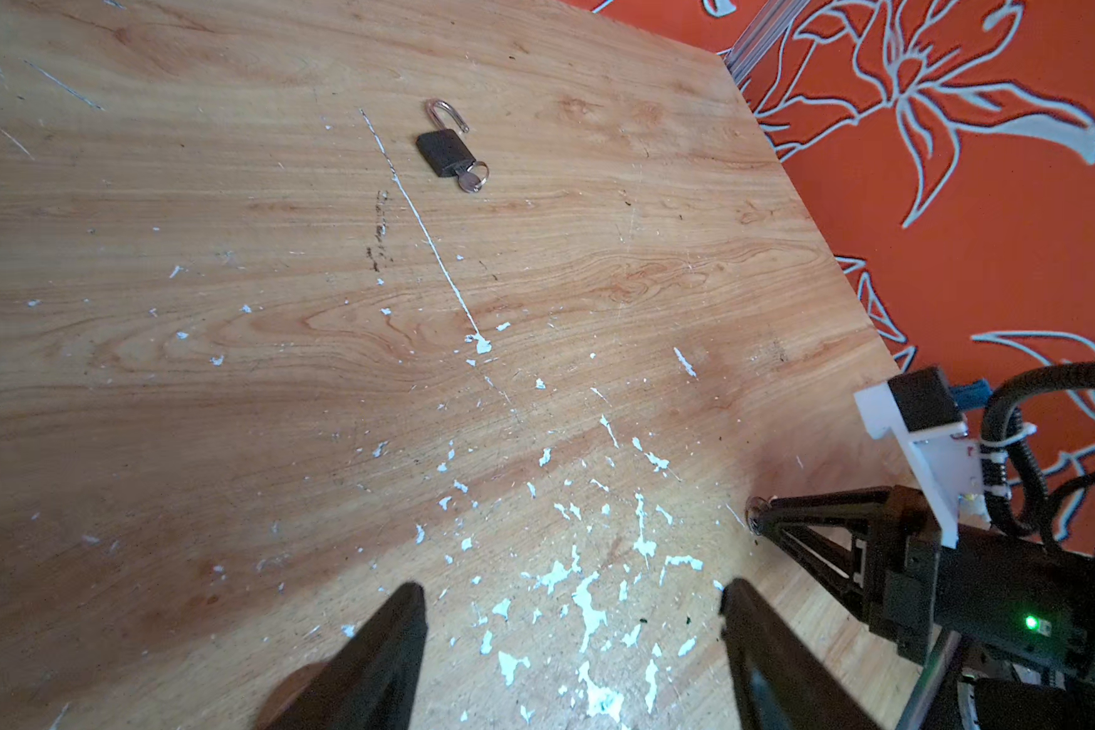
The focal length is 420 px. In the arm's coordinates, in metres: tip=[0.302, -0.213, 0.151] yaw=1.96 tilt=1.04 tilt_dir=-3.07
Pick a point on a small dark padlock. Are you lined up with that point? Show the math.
Small dark padlock: at (451, 160)
Where the gripper would land, going straight down: (430, 606)
Gap right in the image ≈ -0.029 m, ignoring height (the point only appears right of the landing spot because of the viewpoint)
Gap up in the image ≈ 0.257 m
Image right, in the arm's axes = (cos(yaw), sin(yaw)) = (cos(1.96), sin(1.96)) = (-0.379, 0.925)
Image up, in the arm's axes = (-sin(yaw), cos(yaw)) = (-0.925, -0.379)
Move = gap right × image right + gap up × image up = -0.029 × (-0.379, 0.925) + 0.257 × (-0.925, -0.379) = (-0.227, -0.124) m
New position = tip + move = (0.302, -0.213) + (-0.227, -0.124) = (0.075, -0.337) m
Length of the move = √((-0.227)² + (-0.124)²) = 0.259 m
Lined up (within 0.02 m)? 0.259 ≥ 0.02, so no
